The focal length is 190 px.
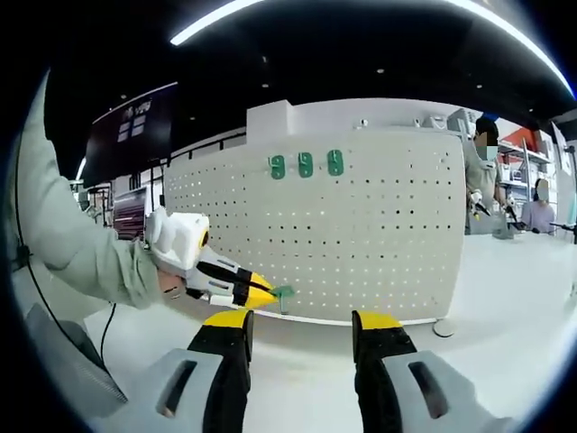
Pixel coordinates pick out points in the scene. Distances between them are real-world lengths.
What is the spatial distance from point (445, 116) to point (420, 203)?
2.777 metres

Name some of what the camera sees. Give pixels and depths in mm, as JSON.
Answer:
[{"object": "green hook", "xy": [283, 292], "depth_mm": 258}, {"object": "pegboard", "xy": [361, 234], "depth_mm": 311}]

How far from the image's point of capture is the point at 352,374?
0.210 meters

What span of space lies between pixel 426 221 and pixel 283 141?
0.290 m

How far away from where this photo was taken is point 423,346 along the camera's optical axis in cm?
22.9

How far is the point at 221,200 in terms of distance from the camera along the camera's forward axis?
1.259ft

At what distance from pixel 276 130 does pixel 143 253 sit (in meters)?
2.841

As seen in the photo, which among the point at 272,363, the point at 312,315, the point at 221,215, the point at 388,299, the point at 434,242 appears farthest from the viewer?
the point at 221,215

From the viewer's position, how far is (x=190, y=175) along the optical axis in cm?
40.5

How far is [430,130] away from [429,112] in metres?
0.675

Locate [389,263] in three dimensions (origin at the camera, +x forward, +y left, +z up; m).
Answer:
(0.302, -0.160, -0.074)

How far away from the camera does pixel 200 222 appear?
208 mm

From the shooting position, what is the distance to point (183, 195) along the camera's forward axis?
422mm

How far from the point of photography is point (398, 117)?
2.225 meters

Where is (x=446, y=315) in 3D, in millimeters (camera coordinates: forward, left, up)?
(278, -318, -200)

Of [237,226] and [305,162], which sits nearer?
[305,162]

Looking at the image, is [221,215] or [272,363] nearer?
[272,363]

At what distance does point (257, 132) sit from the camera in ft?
8.998
